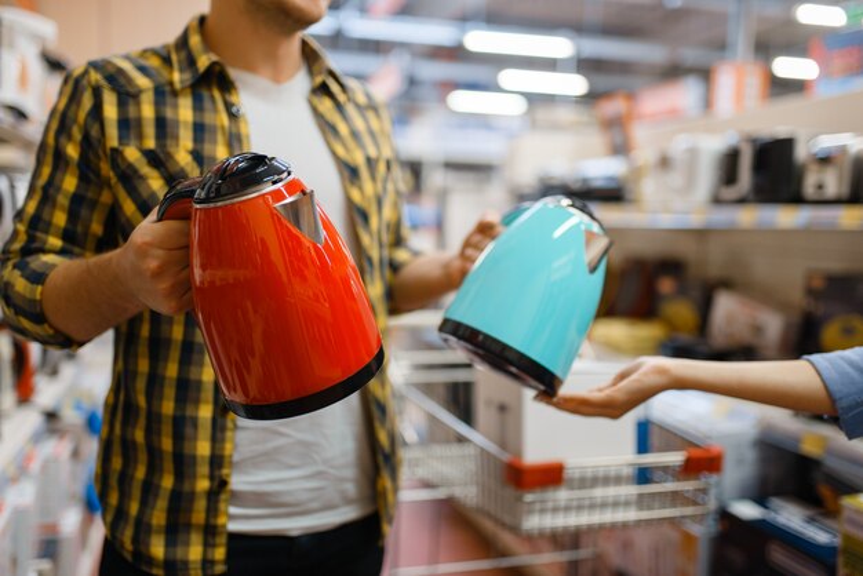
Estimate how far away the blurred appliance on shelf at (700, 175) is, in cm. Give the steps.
Opposite edges: (695, 133), (695, 207)
Actual span ≈ 23.9 cm
Apparent span = 207 − 133 = 74 px
Focal length ≈ 730 px
Distance = focal length × actual span / apparent span = 730 × 23.9 / 74 = 235.8 cm
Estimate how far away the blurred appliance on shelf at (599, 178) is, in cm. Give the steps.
Opposite edges: (570, 181), (626, 180)
Actual span ≈ 21.8 cm
Apparent span = √((626 − 570)² + (181 − 180)²) = 56 px
Distance = focal length × actual span / apparent span = 730 × 21.8 / 56 = 284.2 cm
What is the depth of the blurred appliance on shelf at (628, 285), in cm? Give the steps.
Opposite edges: (627, 259), (627, 317)
Actual span ≈ 24.8 cm
Apparent span = 317 − 259 = 58 px
Distance = focal length × actual span / apparent span = 730 × 24.8 / 58 = 312.1 cm
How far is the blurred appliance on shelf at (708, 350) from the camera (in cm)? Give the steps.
Opposite edges: (660, 345), (757, 355)
Actual span ≈ 31.6 cm
Apparent span = √((757 − 660)² + (355 − 345)²) = 98 px
Distance = focal length × actual span / apparent span = 730 × 31.6 / 98 = 235.4 cm
